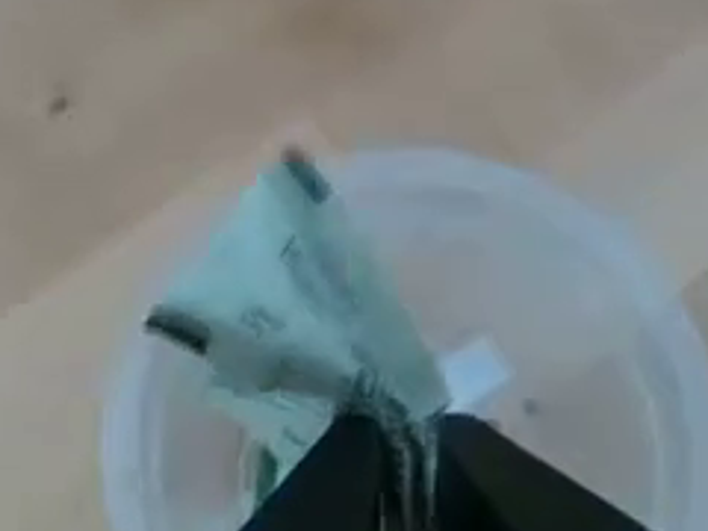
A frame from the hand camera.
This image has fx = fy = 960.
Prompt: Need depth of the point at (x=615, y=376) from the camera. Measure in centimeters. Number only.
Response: 21.9

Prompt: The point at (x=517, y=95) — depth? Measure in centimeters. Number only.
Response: 24.4

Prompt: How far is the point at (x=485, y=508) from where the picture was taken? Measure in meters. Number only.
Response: 0.084

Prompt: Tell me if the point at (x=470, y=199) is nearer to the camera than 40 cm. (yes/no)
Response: yes

